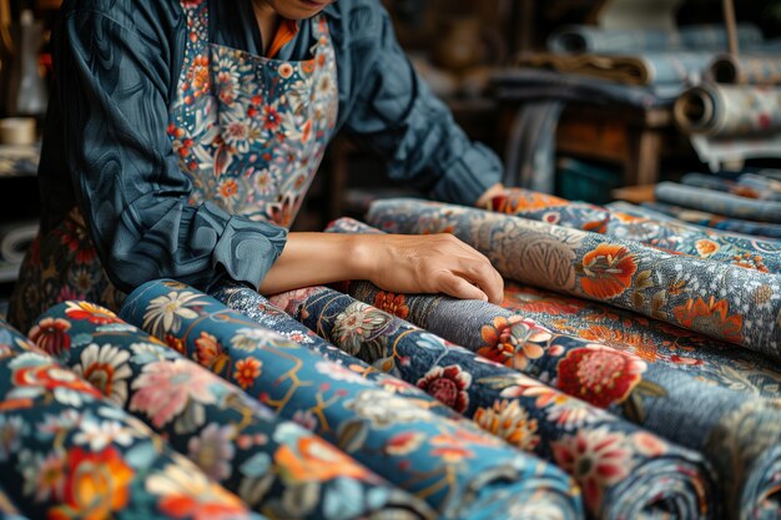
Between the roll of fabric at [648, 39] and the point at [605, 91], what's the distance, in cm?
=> roughly 49.5 centimeters
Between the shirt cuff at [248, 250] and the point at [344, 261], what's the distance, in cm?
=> roughly 11.0 centimeters
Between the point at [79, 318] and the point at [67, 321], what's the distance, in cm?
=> roughly 1.1 centimeters
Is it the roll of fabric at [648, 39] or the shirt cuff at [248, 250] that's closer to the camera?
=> Going with the shirt cuff.
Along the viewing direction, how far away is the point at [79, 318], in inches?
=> 53.9 inches from the camera.
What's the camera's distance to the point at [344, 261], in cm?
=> I'd say 158.4 centimeters.
